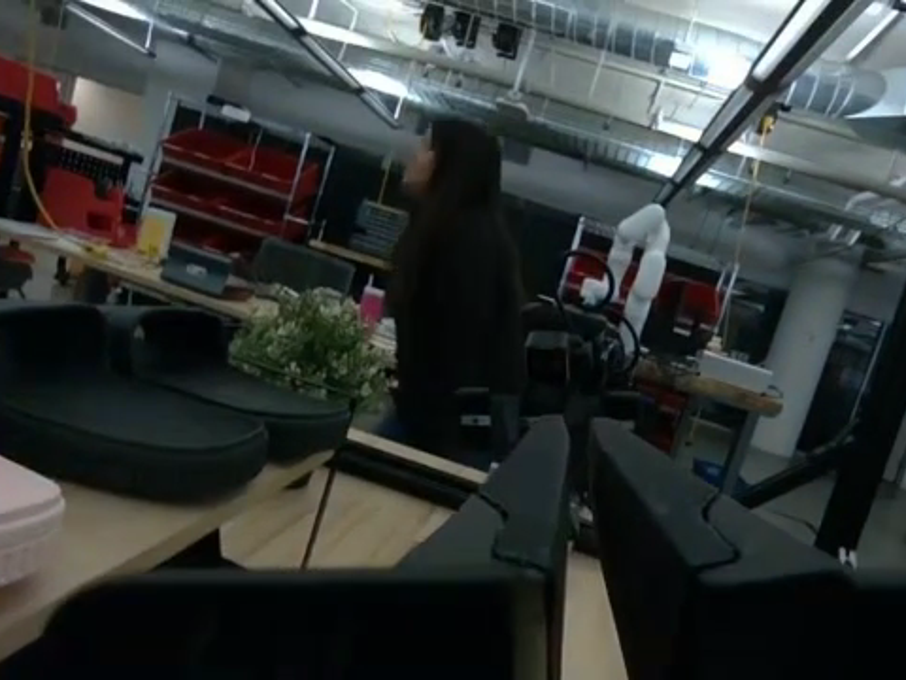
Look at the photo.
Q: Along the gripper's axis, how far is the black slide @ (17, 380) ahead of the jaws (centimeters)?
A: Approximately 17.1 centimeters.
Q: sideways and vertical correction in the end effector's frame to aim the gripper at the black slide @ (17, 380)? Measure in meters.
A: Shift 0.254 meters to the left and 0.060 meters down.
